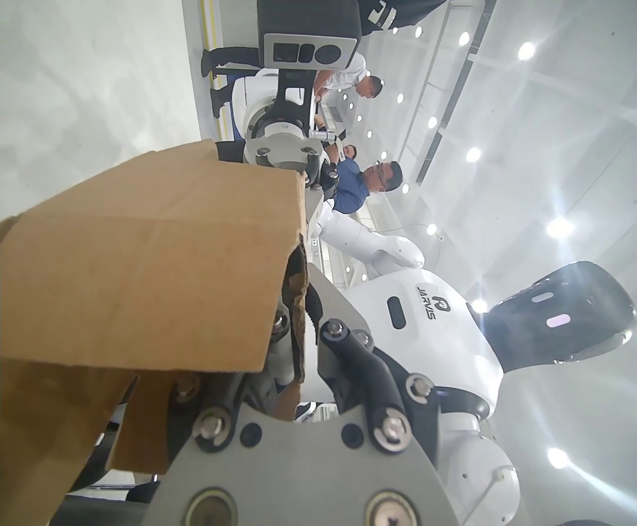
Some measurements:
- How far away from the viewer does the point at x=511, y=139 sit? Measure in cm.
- The point at x=511, y=139 sits about 339.9 cm away.
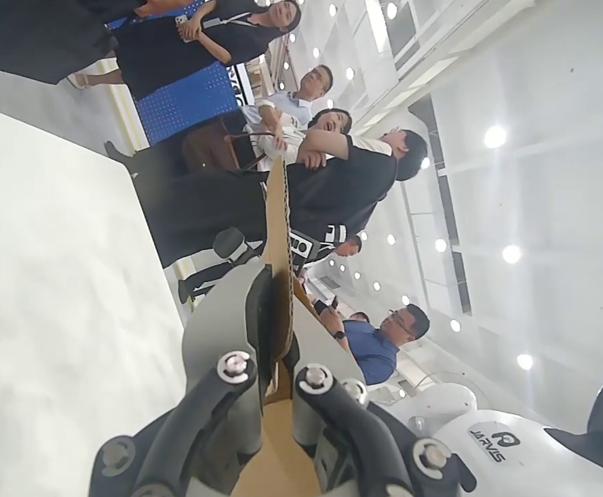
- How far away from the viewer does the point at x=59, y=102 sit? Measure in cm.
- The point at x=59, y=102 sits about 186.3 cm away.
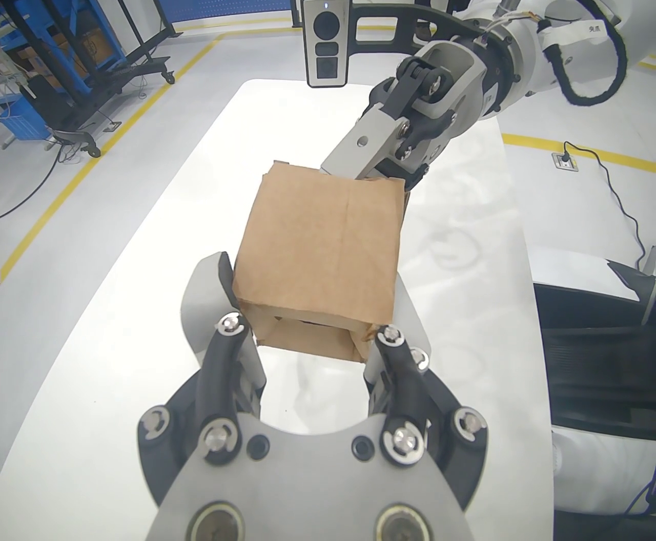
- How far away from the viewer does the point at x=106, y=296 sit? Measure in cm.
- The point at x=106, y=296 sits about 33.9 cm away.
